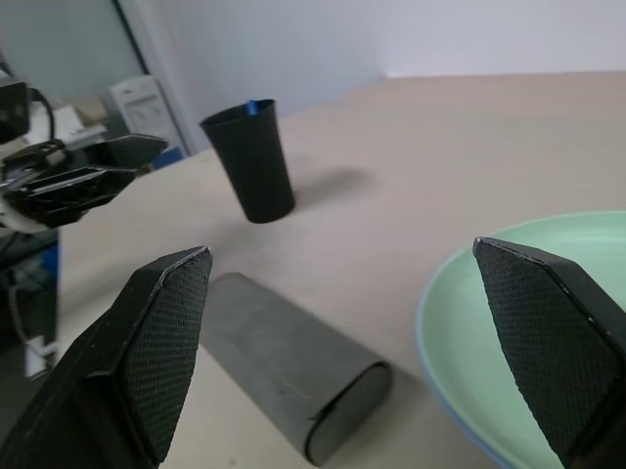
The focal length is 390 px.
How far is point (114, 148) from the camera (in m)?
0.33
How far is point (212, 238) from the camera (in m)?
0.43
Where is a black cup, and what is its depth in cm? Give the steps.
Position in the image: (264, 186)
Endpoints: (236, 106), (264, 222)
Apparent span = sqrt((264 - 236)^2 + (222 - 106)^2) = 119 px
Real span ≈ 13.9 cm
Depth = focal length * real span / apparent span = 390 * 13.9 / 119 = 45.6 cm
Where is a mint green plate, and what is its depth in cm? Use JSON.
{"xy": [466, 366], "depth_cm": 19.8}
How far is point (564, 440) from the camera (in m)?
0.07
